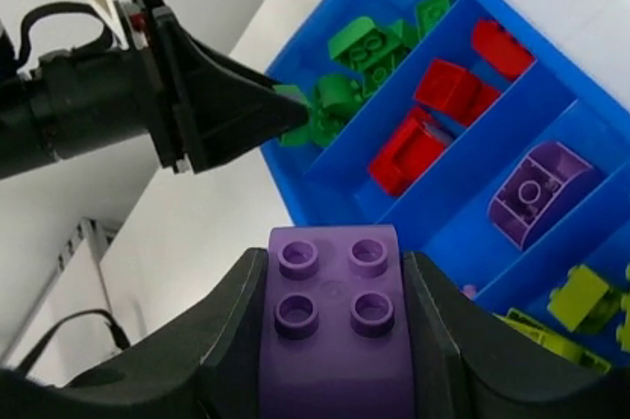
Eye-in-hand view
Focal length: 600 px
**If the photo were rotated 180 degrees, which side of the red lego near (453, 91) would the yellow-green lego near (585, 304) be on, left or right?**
left

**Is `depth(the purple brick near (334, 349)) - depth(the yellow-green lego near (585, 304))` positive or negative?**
negative

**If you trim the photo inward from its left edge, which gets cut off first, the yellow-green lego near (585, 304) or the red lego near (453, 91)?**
the red lego

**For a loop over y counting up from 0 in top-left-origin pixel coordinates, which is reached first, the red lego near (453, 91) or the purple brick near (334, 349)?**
the red lego

